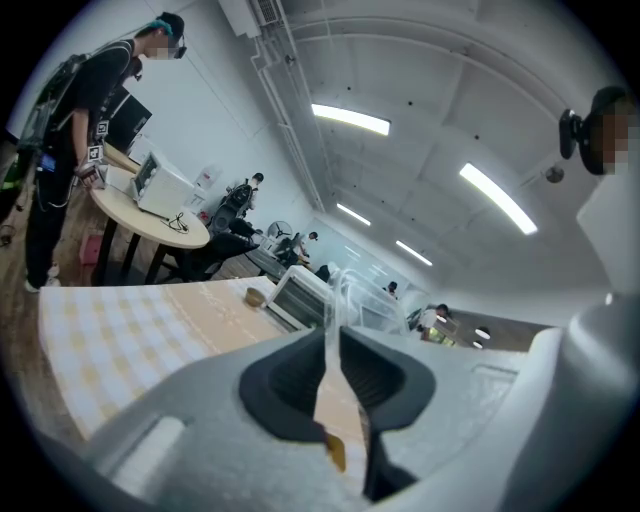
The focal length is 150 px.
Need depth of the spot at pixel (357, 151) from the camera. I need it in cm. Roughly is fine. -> It's roughly 328 cm from the lens.
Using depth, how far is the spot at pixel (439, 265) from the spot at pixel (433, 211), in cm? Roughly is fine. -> 256 cm
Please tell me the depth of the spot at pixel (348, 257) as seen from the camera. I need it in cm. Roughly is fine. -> 527 cm from the camera.
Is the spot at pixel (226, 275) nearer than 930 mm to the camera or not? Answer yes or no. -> No
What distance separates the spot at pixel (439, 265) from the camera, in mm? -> It's roughly 4832 mm from the lens.
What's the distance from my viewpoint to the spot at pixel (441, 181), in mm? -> Close to 2460 mm.
